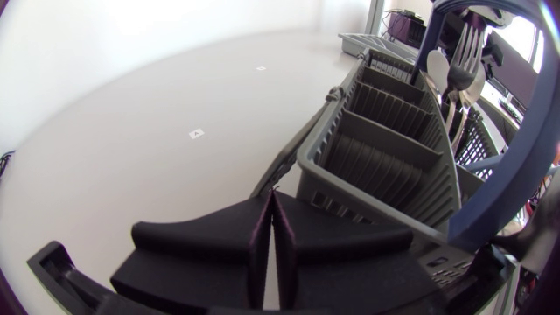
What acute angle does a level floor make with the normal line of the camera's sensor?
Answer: ~48 deg
